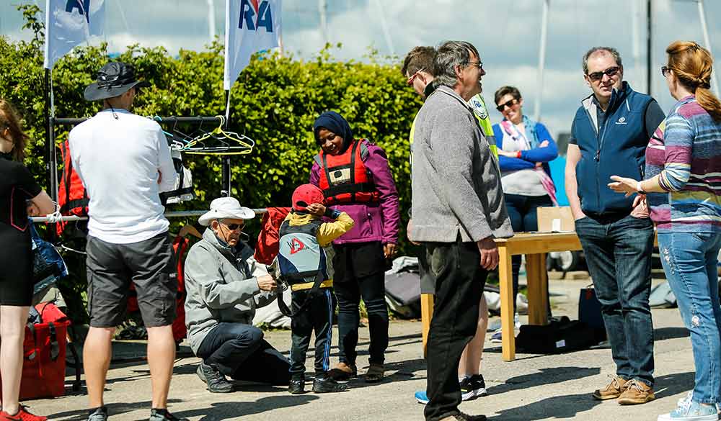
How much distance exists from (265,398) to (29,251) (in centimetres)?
189

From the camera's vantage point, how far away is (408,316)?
10.6 m

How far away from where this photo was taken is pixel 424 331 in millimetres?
7824

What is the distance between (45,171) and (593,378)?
502cm

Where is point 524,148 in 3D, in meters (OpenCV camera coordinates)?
(1.52, -0.57, 9.02)

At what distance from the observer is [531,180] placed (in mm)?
8883

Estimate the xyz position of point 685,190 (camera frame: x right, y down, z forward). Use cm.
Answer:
(180, -11, 539)

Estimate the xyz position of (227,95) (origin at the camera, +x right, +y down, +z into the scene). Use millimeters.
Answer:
(-1169, -1014, 8570)

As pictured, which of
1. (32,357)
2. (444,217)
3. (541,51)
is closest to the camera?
(444,217)

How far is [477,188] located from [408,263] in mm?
5422

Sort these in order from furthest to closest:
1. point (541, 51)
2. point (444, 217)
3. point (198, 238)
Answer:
1. point (541, 51)
2. point (198, 238)
3. point (444, 217)

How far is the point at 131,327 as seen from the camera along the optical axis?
935 centimetres

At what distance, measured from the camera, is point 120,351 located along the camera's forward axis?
8562mm

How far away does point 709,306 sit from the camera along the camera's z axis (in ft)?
17.8

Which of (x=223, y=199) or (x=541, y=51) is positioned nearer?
(x=223, y=199)

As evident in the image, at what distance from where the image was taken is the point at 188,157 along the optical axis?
9.22m

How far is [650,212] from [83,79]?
5.41 m

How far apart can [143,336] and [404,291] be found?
9.27 feet

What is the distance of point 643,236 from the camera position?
603cm

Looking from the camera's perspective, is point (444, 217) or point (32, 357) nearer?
point (444, 217)

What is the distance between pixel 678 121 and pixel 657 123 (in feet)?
2.48

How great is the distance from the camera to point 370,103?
426 inches
